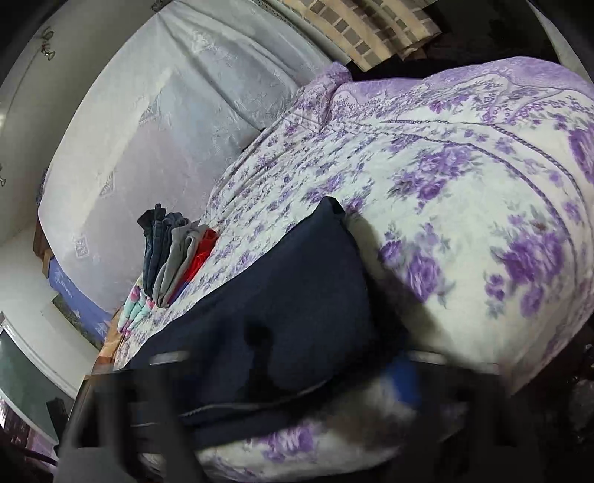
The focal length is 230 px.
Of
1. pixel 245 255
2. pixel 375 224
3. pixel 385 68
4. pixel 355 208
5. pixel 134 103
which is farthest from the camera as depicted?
pixel 134 103

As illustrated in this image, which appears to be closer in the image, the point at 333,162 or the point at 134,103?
the point at 333,162

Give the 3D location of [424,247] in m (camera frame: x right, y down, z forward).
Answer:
(0.064, -0.003, 0.104)

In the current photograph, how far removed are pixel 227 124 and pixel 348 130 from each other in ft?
1.884

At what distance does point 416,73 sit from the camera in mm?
397

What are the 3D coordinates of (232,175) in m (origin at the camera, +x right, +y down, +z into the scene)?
(-0.258, -0.305, 0.838)

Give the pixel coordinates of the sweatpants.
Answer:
[282,305]

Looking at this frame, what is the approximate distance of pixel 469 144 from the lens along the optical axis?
12.2 centimetres

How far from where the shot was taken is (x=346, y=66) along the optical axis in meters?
0.628

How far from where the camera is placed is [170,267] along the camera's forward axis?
528 millimetres

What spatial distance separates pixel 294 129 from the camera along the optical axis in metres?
0.717

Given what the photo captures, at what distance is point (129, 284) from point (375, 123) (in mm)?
1424

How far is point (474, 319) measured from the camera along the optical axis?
2.59 inches

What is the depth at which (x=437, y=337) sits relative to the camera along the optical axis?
7.4cm

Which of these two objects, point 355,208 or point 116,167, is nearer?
point 355,208

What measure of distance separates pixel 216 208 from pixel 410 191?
34.14 inches

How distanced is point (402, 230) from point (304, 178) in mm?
309

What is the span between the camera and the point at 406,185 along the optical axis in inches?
5.82
